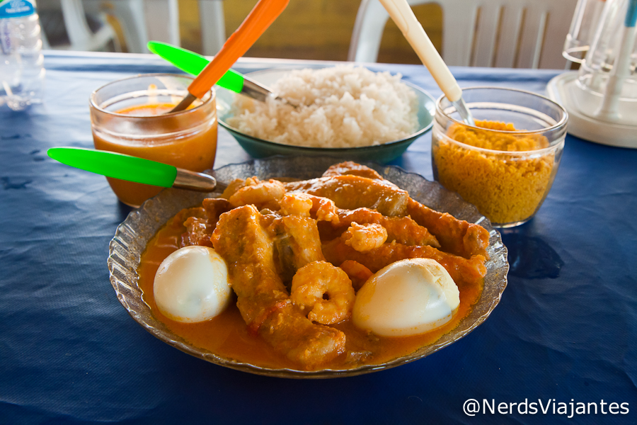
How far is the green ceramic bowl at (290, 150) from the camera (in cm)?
51.9
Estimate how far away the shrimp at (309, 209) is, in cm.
39.1
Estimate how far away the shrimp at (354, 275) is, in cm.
37.7
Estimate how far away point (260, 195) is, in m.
0.411
